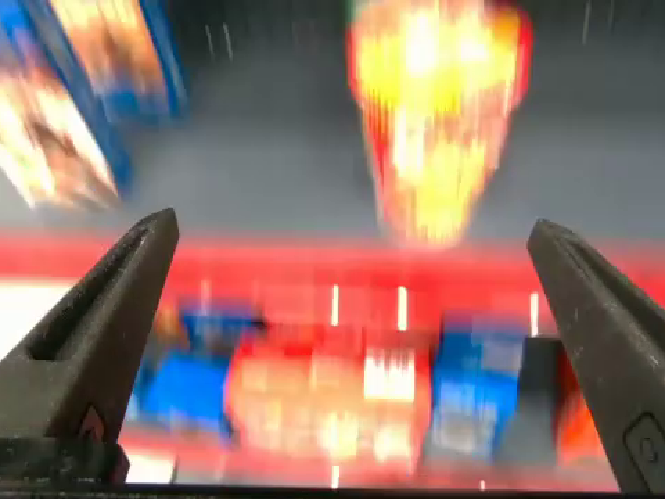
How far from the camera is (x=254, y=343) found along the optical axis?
0.568 m

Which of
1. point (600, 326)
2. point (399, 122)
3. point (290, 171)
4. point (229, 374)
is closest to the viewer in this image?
point (600, 326)

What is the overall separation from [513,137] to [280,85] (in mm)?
227

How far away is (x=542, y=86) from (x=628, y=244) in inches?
7.52

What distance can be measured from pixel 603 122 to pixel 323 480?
0.522m

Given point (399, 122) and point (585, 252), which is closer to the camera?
point (585, 252)

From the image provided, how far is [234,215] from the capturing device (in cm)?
32.7

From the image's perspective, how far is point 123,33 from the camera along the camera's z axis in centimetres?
39.3

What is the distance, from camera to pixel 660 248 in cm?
28.0

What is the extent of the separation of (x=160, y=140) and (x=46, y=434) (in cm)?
37.9

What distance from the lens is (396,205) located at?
0.975 ft

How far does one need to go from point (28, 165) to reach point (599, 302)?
36.9cm

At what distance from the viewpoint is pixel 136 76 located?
1.371ft

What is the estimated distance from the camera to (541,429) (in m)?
0.600

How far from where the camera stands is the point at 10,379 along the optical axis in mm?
70

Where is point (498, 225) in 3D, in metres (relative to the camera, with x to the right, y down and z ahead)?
(0.109, -0.016, 0.303)

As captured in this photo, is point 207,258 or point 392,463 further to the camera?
point 392,463

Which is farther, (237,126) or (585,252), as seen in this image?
(237,126)

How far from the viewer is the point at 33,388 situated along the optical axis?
6.9cm

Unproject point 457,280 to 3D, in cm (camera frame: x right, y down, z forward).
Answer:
(7.5, 1.9, 27.2)

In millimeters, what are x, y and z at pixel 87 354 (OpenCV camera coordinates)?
(-42, 18, 76)

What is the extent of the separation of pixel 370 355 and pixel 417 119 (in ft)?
1.194

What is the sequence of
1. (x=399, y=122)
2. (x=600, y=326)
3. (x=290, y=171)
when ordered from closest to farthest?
(x=600, y=326) < (x=399, y=122) < (x=290, y=171)
